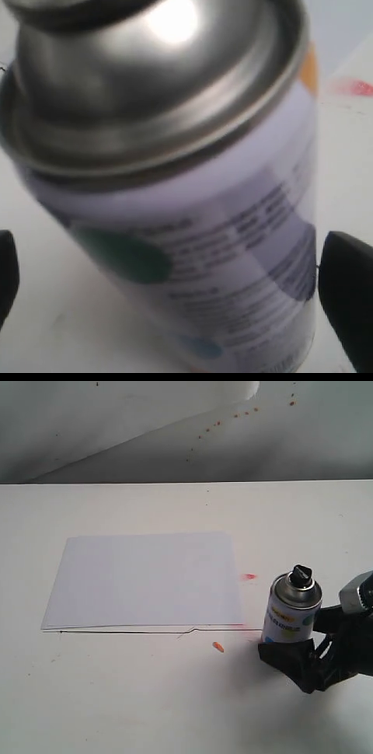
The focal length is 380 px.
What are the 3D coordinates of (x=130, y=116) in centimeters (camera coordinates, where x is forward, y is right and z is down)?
(5.4, -0.8, -1.0)

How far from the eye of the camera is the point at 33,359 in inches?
7.03

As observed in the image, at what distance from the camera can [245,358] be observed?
0.114m

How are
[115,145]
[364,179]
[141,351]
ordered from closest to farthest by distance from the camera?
[115,145] < [141,351] < [364,179]

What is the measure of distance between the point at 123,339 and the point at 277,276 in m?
0.113

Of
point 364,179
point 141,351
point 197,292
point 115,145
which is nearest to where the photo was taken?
point 115,145

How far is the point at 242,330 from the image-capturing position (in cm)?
9.8

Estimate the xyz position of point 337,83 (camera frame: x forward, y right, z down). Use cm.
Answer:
(24.3, 9.3, -6.4)

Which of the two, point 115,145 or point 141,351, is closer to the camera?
point 115,145

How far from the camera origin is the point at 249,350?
0.109 m

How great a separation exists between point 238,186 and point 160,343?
0.435 feet

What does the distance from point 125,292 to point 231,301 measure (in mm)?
25

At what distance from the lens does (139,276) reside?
7.4 centimetres

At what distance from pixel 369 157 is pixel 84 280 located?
160 millimetres

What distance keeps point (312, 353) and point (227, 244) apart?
113 millimetres

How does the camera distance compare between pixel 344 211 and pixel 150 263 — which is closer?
pixel 150 263

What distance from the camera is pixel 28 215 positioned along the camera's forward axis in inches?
9.23

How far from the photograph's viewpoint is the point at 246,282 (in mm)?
80

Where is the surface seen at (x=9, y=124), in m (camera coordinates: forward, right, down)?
(0.065, -0.031, -0.011)

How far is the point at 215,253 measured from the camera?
0.068m

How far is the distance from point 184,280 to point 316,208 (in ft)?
0.444

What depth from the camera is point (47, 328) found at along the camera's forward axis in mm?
186

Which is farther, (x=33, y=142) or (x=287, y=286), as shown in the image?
(x=287, y=286)
